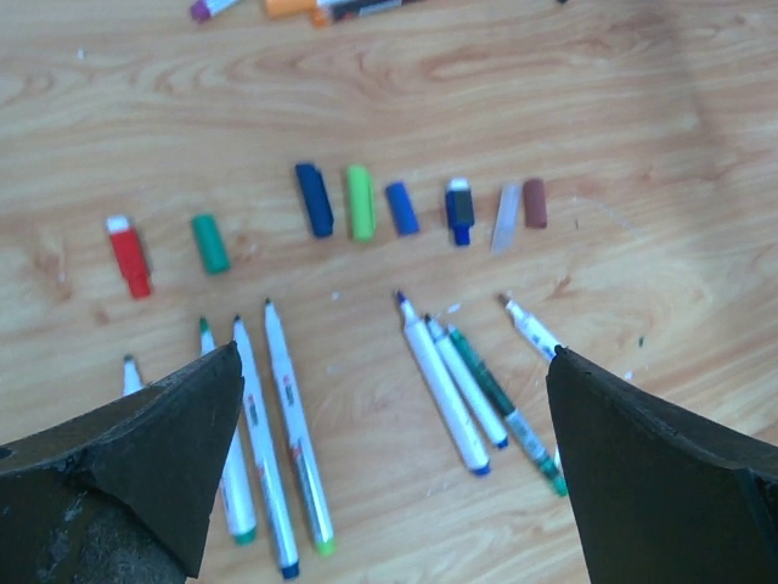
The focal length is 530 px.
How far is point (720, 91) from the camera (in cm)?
40.3
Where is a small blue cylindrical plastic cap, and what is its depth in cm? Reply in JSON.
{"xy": [404, 215], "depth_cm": 30.2}
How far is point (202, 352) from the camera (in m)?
0.263
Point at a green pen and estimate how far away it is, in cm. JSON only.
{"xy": [489, 386], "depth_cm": 30.0}
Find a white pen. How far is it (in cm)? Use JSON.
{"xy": [424, 353], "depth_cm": 29.2}
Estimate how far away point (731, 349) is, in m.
0.364
